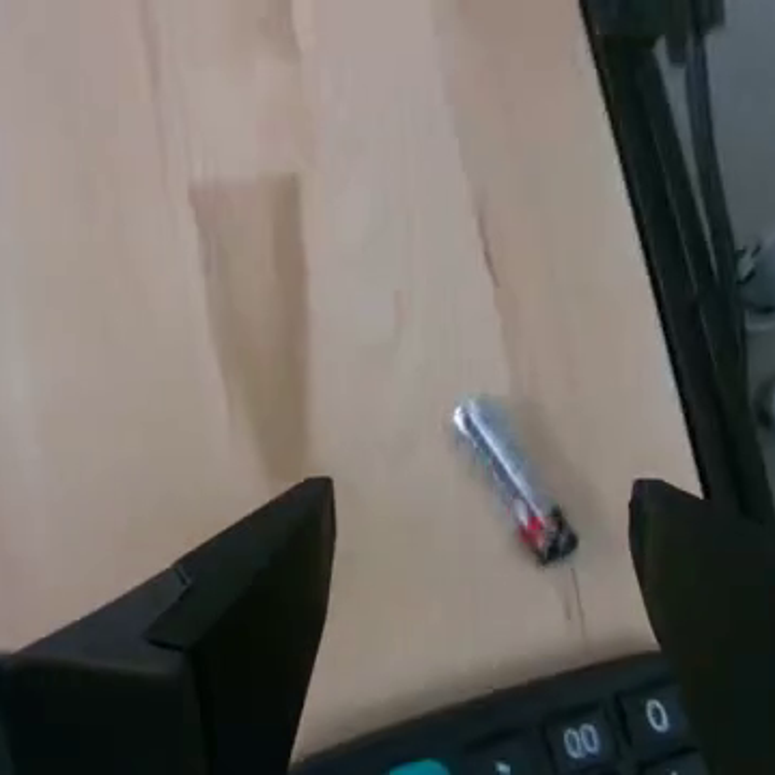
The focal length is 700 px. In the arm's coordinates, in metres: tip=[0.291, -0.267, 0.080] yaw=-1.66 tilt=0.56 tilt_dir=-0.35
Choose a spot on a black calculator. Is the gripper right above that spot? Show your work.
Black calculator: at (599, 741)
Where the gripper would land: (415, 520)
Offset right in the image ≈ 0.047 m
Offset up in the image ≈ -0.058 m
Image right, in the arm's axes = (cos(yaw), sin(yaw)) = (cos(-1.66), sin(-1.66)) = (-0.089, -0.996)
Image up, in the arm's axes = (-sin(yaw), cos(yaw)) = (0.996, -0.089)
Move = offset right * image right + offset up * image up = 0.047 * (-0.089, -0.996) + (-0.058) * (0.996, -0.089) = (-0.062, -0.042) m
Target = tip + move = (0.291, -0.267) + (-0.062, -0.042) = (0.229, -0.309) m
Length of the move = sqrt((-0.062)^2 + (-0.042)^2) = 0.075 m
Lined up (within 0.02 m)? 0.075 >= 0.02, so no
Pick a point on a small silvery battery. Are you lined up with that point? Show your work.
Small silvery battery: at (513, 478)
Where the gripper would land: (415, 520)
Offset right in the image ≈ 0.027 m
Offset up in the image ≈ 0.011 m
Image right, in the arm's axes = (cos(yaw), sin(yaw)) = (cos(-1.66), sin(-1.66)) = (-0.089, -0.996)
Image up, in the arm's axes = (-sin(yaw), cos(yaw)) = (0.996, -0.089)
Move = offset right * image right + offset up * image up = 0.027 * (-0.089, -0.996) + 0.011 * (0.996, -0.089) = (0.009, -0.028) m
Target = tip + move = (0.291, -0.267) + (0.009, -0.028) = (0.300, -0.295) m
Length of the move = sqrt(0.009^2 + (-0.028)^2) = 0.029 m
Lined up (within 0.02 m)? 0.029 >= 0.02, so no
